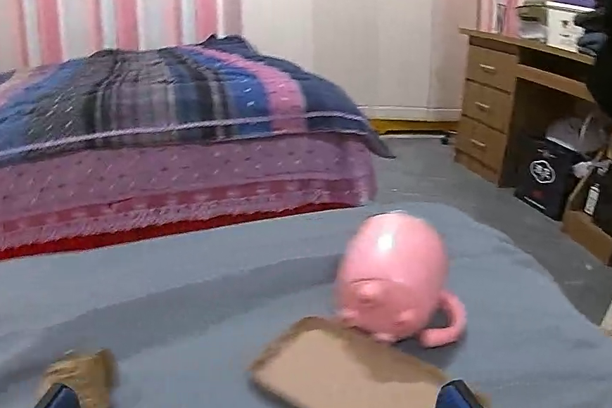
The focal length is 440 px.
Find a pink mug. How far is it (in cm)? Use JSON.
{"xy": [390, 290], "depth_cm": 26.3}
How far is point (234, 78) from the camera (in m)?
1.034
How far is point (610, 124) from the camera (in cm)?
125.2
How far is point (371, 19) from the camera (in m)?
2.154
